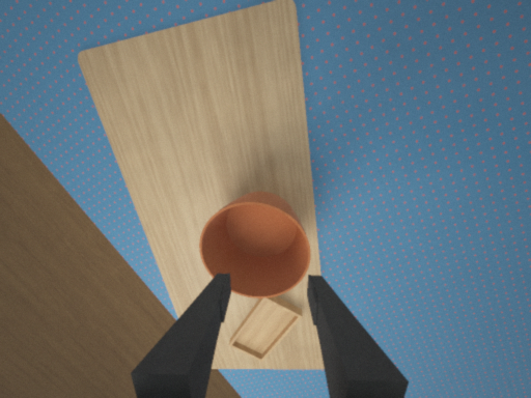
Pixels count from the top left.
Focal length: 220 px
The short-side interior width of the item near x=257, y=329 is 5 cm.
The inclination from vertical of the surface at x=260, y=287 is 8°.
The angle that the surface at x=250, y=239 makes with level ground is 0°.
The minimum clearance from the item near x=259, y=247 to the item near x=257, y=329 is 5 cm.
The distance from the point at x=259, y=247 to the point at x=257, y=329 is 14 cm.
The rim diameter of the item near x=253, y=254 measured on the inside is 10 cm.
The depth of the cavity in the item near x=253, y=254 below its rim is 5 cm.
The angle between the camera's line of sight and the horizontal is 69°.
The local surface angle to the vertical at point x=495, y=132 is 90°.
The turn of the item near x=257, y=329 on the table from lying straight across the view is 61°.
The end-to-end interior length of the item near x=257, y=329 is 10 cm.
